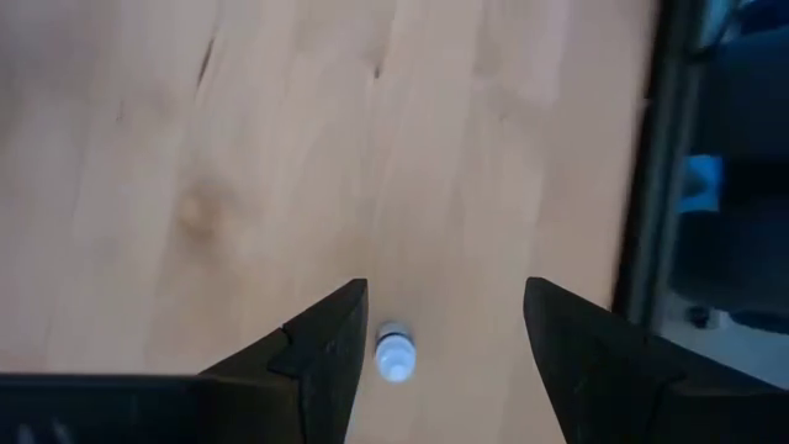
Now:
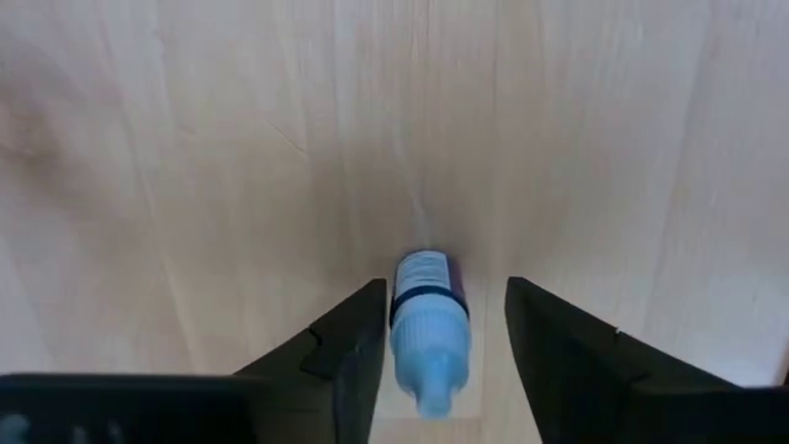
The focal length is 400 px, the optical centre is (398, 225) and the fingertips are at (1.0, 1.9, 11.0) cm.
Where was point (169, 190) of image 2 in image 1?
[269, 268]
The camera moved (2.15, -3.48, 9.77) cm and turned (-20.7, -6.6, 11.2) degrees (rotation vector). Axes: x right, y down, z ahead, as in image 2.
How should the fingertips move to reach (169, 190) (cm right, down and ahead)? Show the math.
Same point in image 1: (269, 268)
Lens distortion: small
Without the rotation = (269, 268) rotated by (20.7, 6.6, -11.2) degrees = (313, 143)
Parallax in x = 313 − 169 = 144 px
Pixels from centre = 313 − 398 = -85 px
Depth = (focal length × move right − pixels from centre × move ahead) ÷ parallax = (400 × 2.15 − (-85) × 9.77) ÷ 144 = (860 − (-830.45)) ÷ 144 = 1690.45 ÷ 144 = 11.7 cm
Right of the camera = (x − centre x) × depth ÷ focal length = (169 − 398) × 11.7 ÷ 400 = -6.7 cm
Down from the camera = (y − centre y) × depth ÷ focal length = (190 − 225) × 11.7 ÷ 400 = -1.0 cm
From the fingertips = (right, down, depth) − fingertips = (-6.7, -1.0, 11.7) − (1.0, 1.9, 11.0) = (-7.7, -2.9, 0.7) cm
Between the fingers? no
